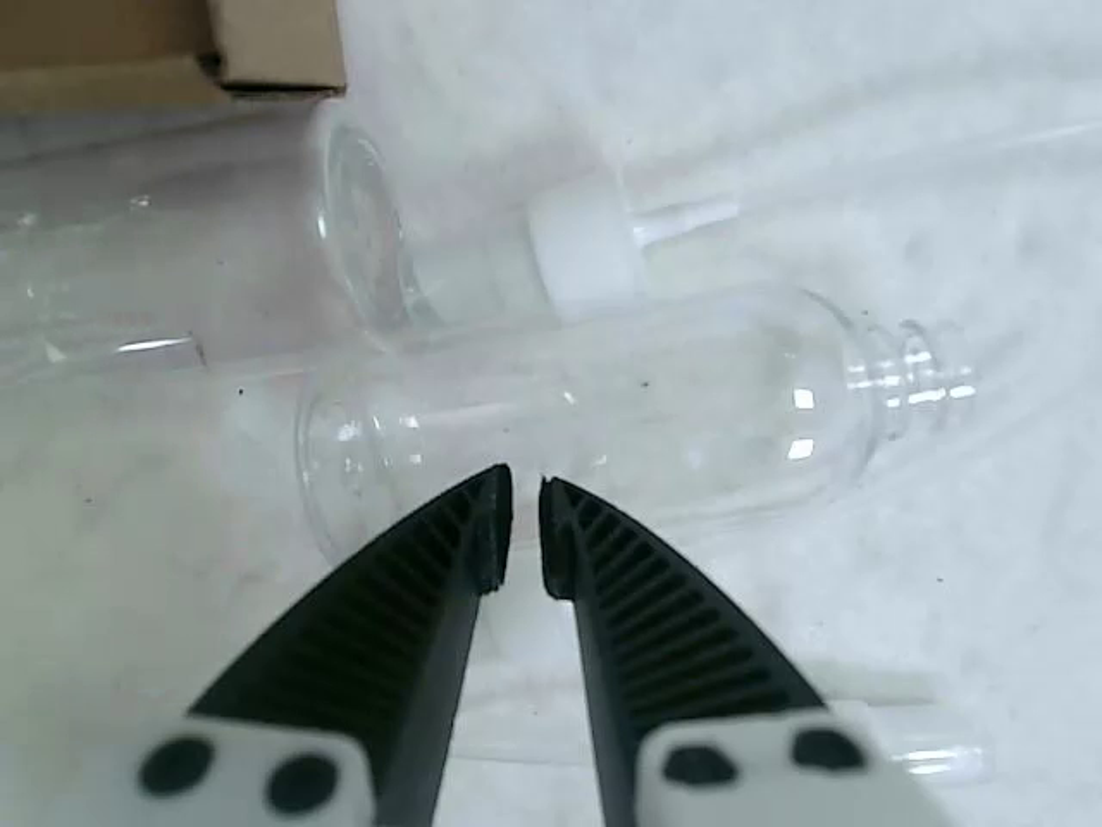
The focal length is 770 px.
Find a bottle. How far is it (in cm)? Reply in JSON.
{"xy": [748, 400], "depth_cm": 15.3}
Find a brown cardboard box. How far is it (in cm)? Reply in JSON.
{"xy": [74, 55], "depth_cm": 8.0}
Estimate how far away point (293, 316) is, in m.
0.150
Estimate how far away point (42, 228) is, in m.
0.146
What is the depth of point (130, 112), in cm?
13.7
